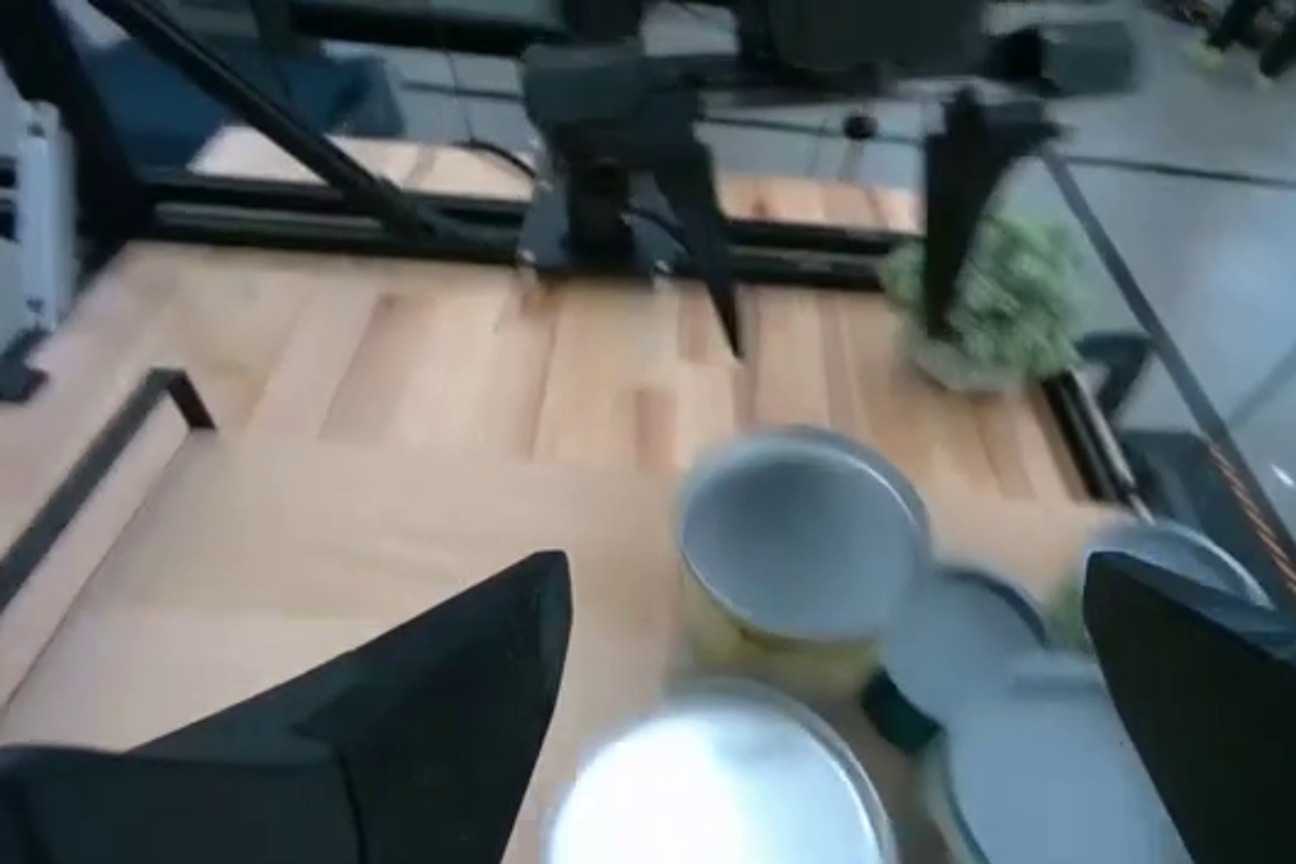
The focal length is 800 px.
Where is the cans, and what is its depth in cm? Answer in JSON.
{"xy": [801, 543], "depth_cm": 21.3}
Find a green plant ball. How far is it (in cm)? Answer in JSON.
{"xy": [1004, 291], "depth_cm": 52.9}
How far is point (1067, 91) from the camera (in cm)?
24.0
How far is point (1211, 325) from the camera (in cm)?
225.1
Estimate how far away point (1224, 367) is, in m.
2.13
